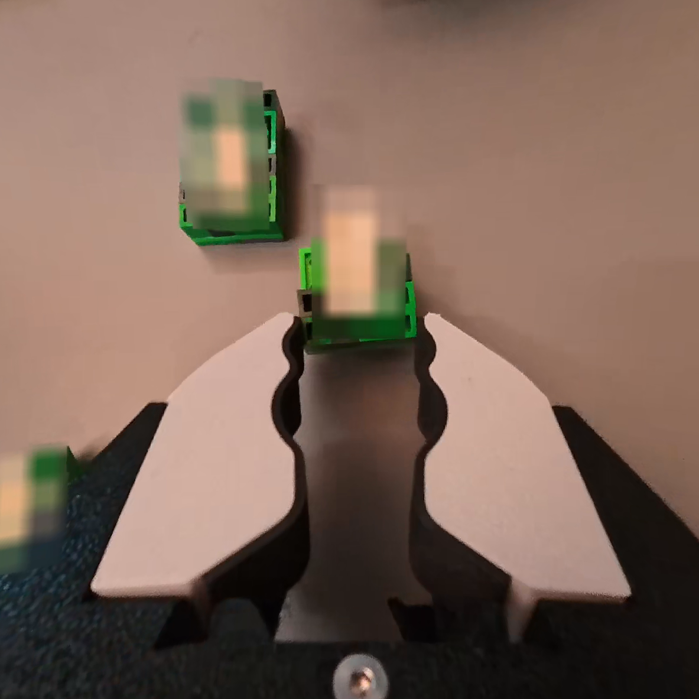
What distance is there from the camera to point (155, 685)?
1.93 inches

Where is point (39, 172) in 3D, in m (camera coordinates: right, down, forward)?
(-0.118, -0.067, 0.185)

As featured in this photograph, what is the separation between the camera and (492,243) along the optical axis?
0.163 metres

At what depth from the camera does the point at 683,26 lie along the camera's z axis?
0.582ft

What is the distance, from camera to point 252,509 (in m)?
0.073

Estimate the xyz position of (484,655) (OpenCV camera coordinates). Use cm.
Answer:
(1.5, 3.3, 5.1)

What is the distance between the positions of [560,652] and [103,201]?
0.193 meters

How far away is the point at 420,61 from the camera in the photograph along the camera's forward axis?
0.601 ft

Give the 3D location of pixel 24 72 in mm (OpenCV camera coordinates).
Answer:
(-132, -113, 197)

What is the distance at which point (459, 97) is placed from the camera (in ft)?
0.584

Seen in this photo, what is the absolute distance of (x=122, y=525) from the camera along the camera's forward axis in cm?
7.0

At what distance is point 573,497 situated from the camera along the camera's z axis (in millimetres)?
74

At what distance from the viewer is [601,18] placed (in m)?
0.181
